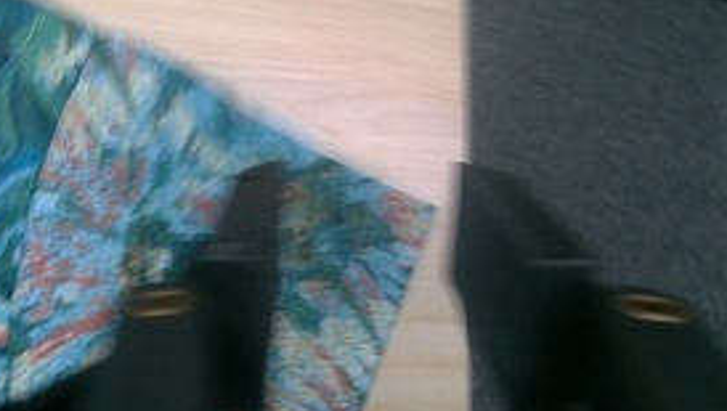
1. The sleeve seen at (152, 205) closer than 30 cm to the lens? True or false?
true
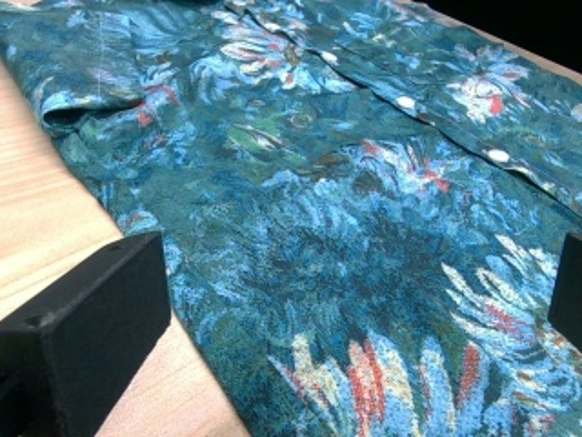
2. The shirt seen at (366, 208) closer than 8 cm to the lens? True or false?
false
